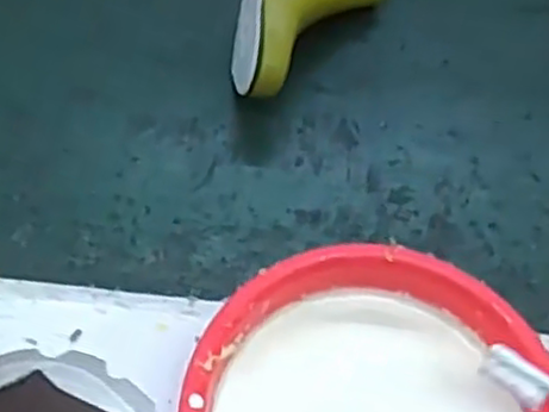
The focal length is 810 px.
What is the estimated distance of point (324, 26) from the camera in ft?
2.259

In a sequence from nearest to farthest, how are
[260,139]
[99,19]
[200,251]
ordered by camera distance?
[200,251] < [260,139] < [99,19]

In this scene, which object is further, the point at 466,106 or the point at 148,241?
the point at 466,106

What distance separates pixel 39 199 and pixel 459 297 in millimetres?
305

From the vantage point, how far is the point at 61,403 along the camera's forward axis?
27.0 centimetres

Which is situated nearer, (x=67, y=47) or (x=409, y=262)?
(x=409, y=262)

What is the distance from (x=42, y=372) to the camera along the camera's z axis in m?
0.267

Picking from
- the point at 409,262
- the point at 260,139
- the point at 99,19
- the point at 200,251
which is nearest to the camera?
the point at 409,262

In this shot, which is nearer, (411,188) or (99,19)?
(411,188)

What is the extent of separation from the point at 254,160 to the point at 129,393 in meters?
0.341

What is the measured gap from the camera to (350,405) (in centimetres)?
44.0

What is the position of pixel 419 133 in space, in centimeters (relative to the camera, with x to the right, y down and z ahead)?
(11.4, -5.7, 63.3)

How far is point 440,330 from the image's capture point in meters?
0.456

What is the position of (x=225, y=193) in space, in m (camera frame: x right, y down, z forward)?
(-0.036, -0.009, 0.589)

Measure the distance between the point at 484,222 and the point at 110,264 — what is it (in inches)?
10.68

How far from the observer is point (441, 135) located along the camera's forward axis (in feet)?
2.079

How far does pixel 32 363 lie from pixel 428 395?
244 millimetres

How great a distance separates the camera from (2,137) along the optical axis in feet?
1.969

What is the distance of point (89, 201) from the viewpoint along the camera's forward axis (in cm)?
57.9

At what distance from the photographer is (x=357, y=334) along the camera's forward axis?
454 millimetres

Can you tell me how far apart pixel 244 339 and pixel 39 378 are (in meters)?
0.178

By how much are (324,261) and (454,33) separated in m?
0.329

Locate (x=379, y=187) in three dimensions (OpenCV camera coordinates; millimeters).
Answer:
(78, -14, 604)
